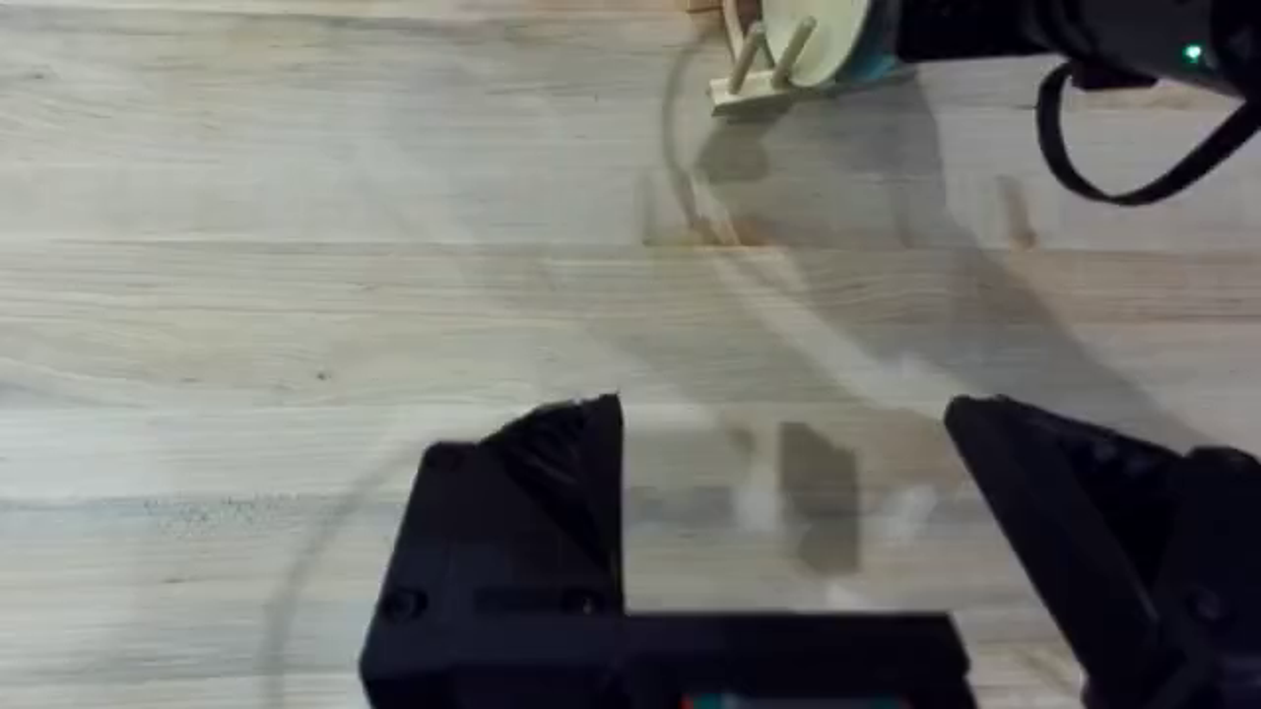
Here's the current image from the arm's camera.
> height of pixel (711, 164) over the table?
0 millimeters
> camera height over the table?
398 millimeters
